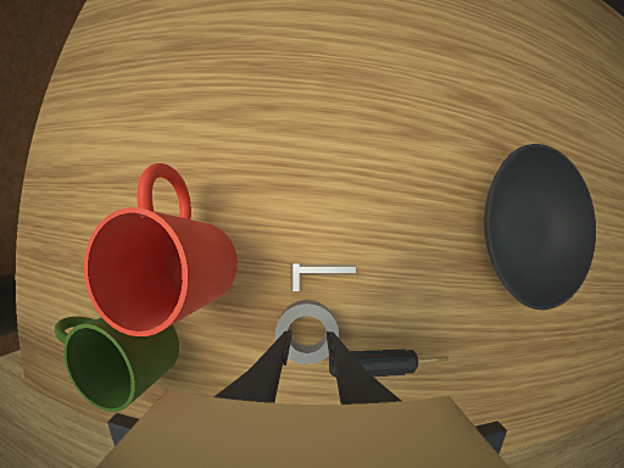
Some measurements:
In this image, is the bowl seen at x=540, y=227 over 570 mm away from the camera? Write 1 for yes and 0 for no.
0
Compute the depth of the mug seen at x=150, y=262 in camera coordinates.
226 mm
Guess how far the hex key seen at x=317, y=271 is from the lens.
250 mm
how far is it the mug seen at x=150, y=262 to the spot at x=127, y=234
53 mm
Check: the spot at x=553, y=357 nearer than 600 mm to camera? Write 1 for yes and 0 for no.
1
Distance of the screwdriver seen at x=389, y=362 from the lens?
235 mm
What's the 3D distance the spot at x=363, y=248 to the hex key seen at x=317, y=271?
45 mm
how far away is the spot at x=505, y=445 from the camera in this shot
253 mm
